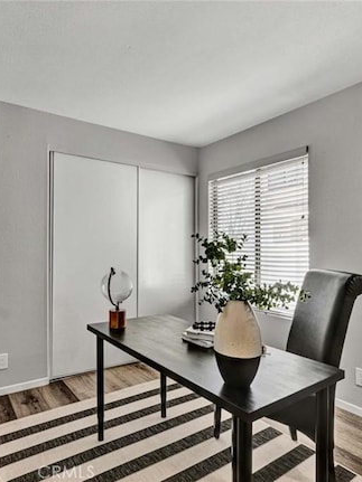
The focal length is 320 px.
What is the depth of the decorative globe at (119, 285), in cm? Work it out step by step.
Endpoints: (105, 274), (129, 298)
Physical span: about 20.4 cm
Span in pixels = sqrt((129 - 105)^2 + (298 - 274)^2) = 34 px
Distance from the camera = focal length * physical span / span in pixels = 320 * 20.4 / 34 = 192.0 cm
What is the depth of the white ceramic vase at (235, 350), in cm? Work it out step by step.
Endpoints: (238, 300), (238, 389)
Physical span: about 30.9 cm
Span in pixels = 389 - 300 = 89 px
Distance from the camera = focal length * physical span / span in pixels = 320 * 30.9 / 89 = 111.1 cm
